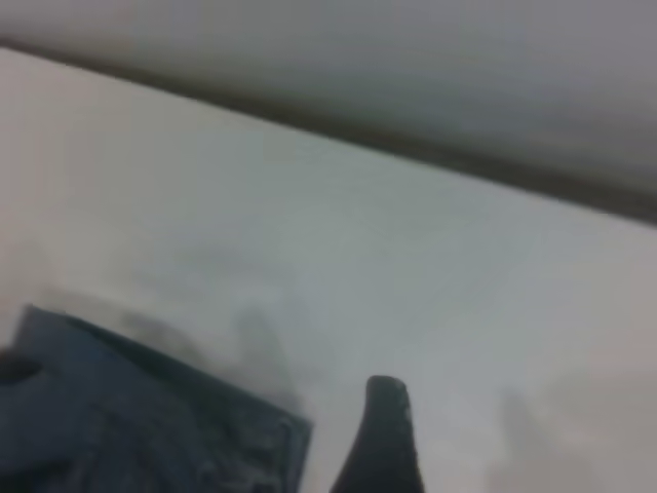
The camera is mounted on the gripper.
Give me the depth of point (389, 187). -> Around 48.8 centimetres.
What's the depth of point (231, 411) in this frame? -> Roughly 44.6 centimetres.
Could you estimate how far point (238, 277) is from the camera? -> Point (238, 277) sits about 50.2 centimetres away.
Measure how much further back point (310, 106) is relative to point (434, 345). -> Something like 8.9 centimetres.
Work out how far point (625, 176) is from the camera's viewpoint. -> Point (625, 176) sits about 47.3 centimetres away.
